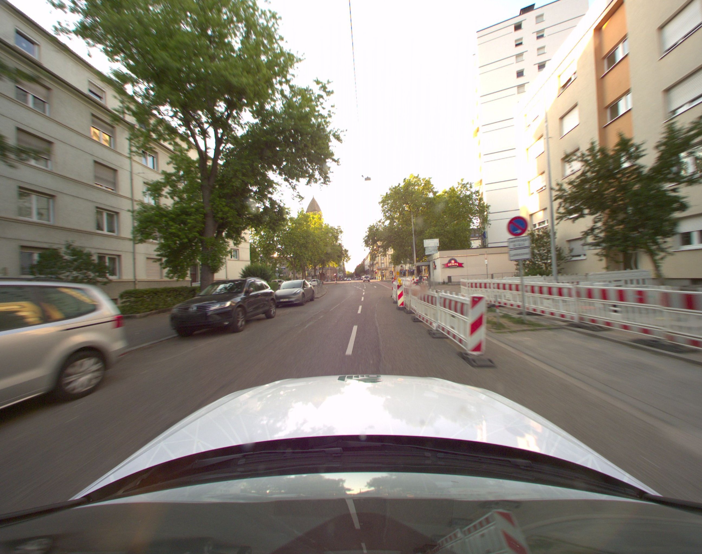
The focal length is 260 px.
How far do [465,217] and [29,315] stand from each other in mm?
46308

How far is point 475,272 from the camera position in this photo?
1320 inches

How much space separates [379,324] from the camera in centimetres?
862

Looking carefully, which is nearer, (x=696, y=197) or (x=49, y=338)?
(x=49, y=338)

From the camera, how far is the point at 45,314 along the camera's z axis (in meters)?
3.44

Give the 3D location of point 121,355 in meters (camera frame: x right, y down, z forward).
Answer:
(-3.82, 1.28, 4.29)

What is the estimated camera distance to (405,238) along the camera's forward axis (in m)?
42.2

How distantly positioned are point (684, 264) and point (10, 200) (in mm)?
30878

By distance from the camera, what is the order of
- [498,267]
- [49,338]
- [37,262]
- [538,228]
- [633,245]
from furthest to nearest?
[498,267]
[538,228]
[37,262]
[633,245]
[49,338]

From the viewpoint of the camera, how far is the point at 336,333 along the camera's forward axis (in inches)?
289

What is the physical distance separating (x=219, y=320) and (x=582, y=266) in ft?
66.6

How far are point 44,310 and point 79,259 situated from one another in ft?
44.4

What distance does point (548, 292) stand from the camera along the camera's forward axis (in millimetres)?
7726

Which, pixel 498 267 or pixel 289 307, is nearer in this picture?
pixel 289 307

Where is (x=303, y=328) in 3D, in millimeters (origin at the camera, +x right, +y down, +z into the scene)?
(-1643, 1640, 8266)

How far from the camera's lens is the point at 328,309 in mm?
13178

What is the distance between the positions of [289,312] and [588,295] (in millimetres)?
11214

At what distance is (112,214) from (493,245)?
52.1 meters

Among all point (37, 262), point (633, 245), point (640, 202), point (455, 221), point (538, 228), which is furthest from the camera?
point (455, 221)

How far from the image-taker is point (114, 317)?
4.25 meters

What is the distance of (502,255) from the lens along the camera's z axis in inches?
1306

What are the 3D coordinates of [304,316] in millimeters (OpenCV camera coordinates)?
(-2144, 1695, 10938)

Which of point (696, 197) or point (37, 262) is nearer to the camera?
point (696, 197)
